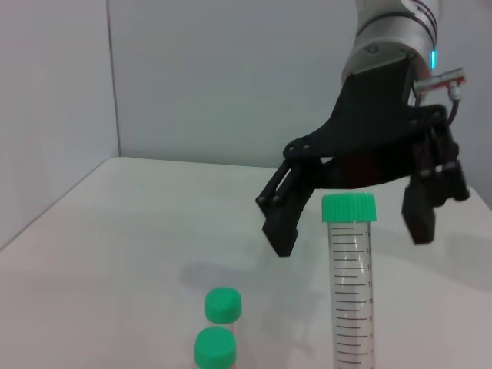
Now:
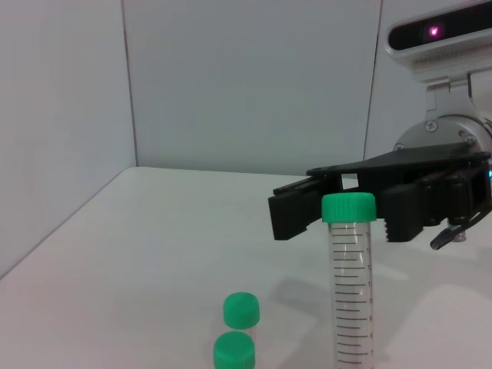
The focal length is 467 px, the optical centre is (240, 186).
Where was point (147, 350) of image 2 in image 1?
[126, 344]
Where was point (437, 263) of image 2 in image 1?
[416, 259]
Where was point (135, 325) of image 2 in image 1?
[115, 319]
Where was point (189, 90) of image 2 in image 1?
[173, 81]
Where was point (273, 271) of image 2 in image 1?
[255, 266]
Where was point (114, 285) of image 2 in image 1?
[93, 278]
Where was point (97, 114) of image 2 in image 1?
[78, 103]
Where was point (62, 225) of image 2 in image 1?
[41, 216]
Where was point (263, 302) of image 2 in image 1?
[244, 296]
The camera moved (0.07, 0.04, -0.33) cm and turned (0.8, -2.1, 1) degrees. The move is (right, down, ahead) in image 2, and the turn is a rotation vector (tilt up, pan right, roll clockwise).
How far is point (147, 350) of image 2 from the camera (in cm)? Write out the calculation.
Same point in image 1: (126, 344)
Lens distortion: small
Without the rotation = (126, 344) rotated by (-0.8, 2.1, -1) degrees = (146, 352)
Disparity in y = 352 − 350 = 2 px, too small to triangulate
Depth by eye ≈ 39.3 cm
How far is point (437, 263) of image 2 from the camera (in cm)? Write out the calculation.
Same point in image 1: (416, 259)
Lens distortion: small
Without the rotation = (416, 259) rotated by (-0.8, 2.1, -1) degrees = (438, 264)
Disparity in x = 438 − 437 = 1 px, too small to triangulate
Depth by eye ≈ 52.4 cm
